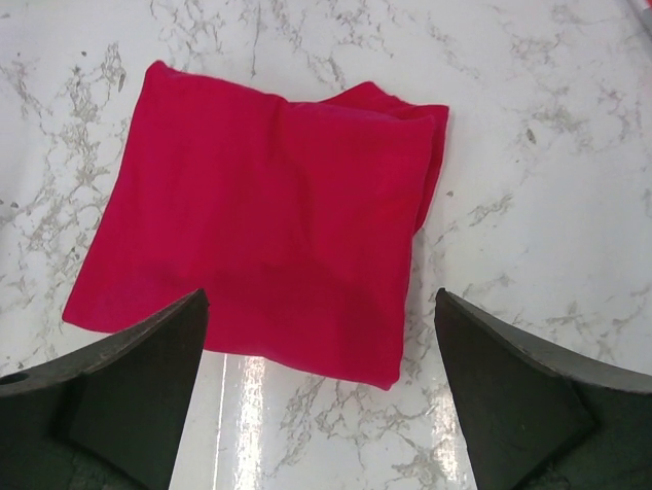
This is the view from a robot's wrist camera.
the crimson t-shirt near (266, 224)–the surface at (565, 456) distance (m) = 0.250
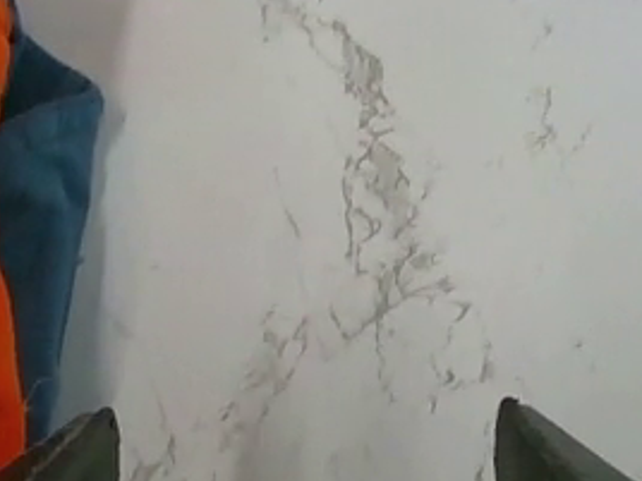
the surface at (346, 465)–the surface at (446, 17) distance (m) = 0.126
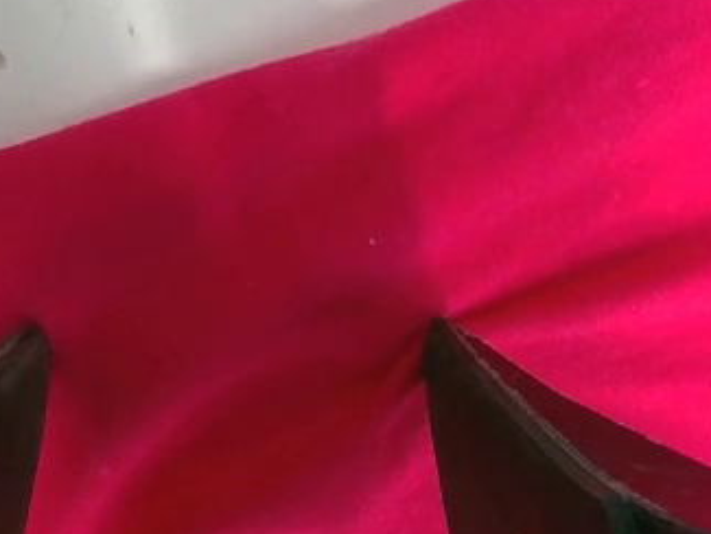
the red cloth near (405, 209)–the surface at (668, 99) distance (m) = 0.043
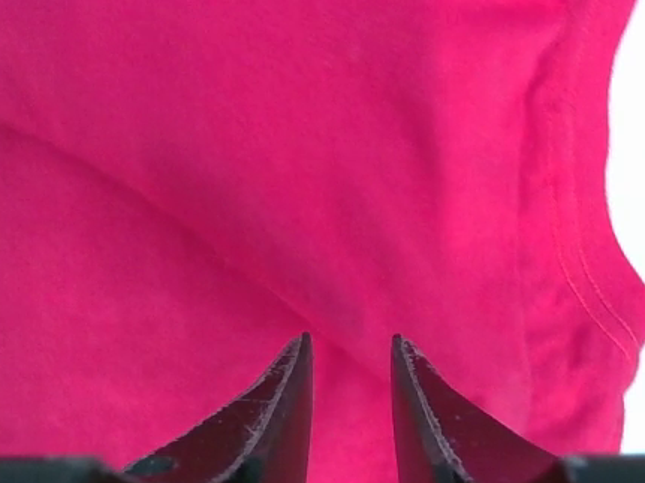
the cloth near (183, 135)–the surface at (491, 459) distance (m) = 0.126
